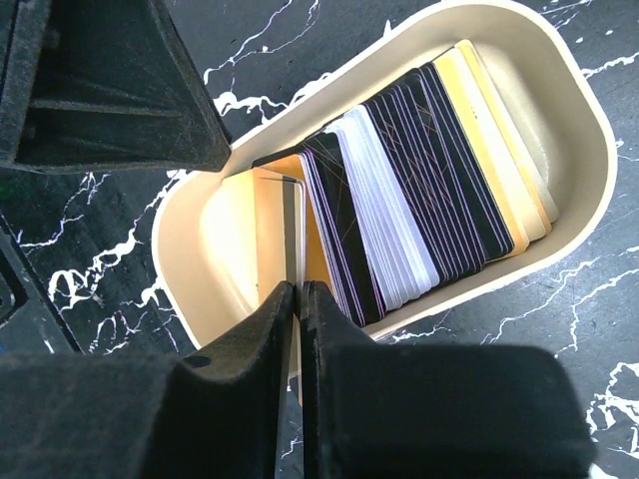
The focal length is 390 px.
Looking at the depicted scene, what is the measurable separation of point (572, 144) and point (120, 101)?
168 millimetres

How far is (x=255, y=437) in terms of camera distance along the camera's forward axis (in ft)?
0.205

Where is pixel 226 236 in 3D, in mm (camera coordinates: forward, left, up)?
(215, 51, 4)

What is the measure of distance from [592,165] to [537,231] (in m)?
0.031

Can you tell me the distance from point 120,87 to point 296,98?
0.099m

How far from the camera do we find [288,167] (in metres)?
0.171

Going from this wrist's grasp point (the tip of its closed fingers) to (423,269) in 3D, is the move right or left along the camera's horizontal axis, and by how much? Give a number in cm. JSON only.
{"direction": "right", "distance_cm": 5.3}

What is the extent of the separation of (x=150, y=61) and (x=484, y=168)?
5.03 inches

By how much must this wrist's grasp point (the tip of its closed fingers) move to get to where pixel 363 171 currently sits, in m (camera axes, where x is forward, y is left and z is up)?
(0.020, -0.027, 0.048)

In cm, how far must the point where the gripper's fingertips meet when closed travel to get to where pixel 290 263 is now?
1.0

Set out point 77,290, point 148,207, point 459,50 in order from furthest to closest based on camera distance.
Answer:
1. point 77,290
2. point 148,207
3. point 459,50

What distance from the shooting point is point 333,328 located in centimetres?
9.5

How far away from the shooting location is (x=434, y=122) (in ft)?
0.527

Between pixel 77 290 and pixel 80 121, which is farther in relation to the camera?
pixel 77 290

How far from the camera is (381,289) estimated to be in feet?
0.572

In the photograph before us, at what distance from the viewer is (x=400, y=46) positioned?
0.152 meters

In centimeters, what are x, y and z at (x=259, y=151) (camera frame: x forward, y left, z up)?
(18.0, 2.8, 4.2)

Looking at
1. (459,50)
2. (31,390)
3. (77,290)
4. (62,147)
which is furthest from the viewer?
(77,290)

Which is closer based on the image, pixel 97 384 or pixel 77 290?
pixel 97 384

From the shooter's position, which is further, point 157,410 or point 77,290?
point 77,290

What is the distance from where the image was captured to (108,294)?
10.09 inches

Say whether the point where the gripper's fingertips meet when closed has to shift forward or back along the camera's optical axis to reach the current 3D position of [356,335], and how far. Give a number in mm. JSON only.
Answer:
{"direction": "back", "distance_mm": 58}

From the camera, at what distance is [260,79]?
0.675 feet

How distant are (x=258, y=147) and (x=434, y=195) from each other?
8.0 cm

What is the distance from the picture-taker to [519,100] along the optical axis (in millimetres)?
172

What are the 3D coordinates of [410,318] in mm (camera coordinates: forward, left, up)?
(157, -36, -30)

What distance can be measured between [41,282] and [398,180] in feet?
0.861
